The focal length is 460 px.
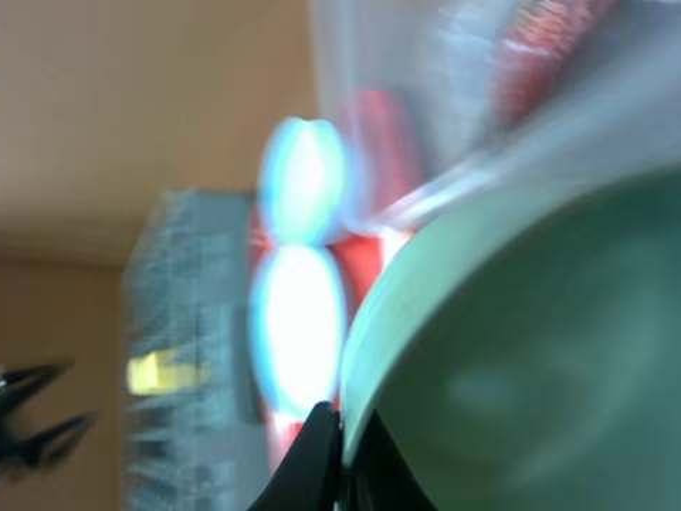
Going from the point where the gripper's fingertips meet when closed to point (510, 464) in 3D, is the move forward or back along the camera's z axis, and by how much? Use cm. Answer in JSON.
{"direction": "forward", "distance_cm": 3.3}

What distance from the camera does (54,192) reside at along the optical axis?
2.928 ft

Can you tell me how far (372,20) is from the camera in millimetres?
297

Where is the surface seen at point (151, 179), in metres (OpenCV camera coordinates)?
(-0.375, -0.151, 0.912)

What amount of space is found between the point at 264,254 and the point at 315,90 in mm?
206

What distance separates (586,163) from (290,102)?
0.388 meters

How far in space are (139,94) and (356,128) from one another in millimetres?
474

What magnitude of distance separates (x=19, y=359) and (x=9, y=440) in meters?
0.536

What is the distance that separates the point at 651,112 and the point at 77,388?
1.131 metres

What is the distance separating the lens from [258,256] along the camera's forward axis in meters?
0.594

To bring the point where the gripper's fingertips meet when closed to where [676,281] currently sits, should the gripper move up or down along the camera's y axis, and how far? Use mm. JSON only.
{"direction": "up", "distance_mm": 28}

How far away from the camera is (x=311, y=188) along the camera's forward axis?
409 mm

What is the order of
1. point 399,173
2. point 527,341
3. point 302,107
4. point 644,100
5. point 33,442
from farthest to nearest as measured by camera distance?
point 33,442
point 302,107
point 399,173
point 644,100
point 527,341

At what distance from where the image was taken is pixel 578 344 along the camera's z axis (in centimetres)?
12.4

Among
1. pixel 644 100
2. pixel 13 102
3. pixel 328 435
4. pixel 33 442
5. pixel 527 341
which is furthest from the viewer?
pixel 13 102

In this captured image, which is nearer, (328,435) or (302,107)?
(328,435)

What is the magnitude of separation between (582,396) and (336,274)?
0.306 metres

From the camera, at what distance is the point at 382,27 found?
1.016 feet

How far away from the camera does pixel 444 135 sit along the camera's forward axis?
1.045 feet

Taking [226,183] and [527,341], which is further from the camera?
[226,183]

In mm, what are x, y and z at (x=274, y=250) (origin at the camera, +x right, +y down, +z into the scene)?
(-77, -6, 540)

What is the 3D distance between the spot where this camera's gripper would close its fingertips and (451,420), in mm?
46

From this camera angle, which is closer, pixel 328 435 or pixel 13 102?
pixel 328 435

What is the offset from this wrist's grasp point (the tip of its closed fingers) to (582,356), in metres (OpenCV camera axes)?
(0.066, -0.007, 0.030)

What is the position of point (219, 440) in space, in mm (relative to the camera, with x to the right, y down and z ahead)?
(-141, 215, 534)

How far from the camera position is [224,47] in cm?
64.2

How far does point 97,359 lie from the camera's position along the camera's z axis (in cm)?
103.3
